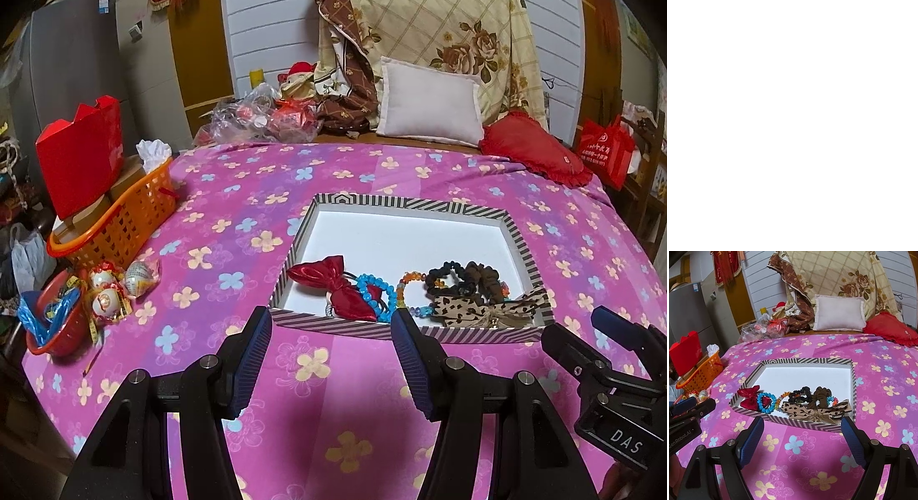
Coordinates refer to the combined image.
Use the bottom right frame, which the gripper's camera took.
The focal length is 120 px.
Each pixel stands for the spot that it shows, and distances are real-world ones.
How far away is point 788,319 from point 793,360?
2.169 feet

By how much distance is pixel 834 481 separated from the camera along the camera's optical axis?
129mm

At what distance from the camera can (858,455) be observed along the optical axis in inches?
2.46

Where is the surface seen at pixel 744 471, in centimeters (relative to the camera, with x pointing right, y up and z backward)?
(-10.9, -19.7, -17.2)

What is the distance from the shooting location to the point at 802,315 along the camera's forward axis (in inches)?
33.94

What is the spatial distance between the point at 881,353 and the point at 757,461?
0.564 meters

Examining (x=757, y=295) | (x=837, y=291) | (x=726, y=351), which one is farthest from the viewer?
(x=726, y=351)

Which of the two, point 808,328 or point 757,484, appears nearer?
point 757,484

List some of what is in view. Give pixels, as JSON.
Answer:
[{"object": "multicolour bracelet", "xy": [782, 399]}]

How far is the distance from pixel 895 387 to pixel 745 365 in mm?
635

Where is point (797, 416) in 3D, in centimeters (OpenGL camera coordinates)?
(0.8, -8.8, -24.2)

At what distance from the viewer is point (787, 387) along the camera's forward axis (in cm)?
35.1

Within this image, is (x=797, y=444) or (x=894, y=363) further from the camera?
(x=894, y=363)

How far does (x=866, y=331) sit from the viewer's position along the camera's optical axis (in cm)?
64.3

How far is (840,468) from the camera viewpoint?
14.5 centimetres

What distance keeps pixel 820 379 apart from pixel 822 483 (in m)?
0.276

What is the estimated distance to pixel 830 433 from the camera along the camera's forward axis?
21.0 cm

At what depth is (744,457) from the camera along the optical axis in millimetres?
63
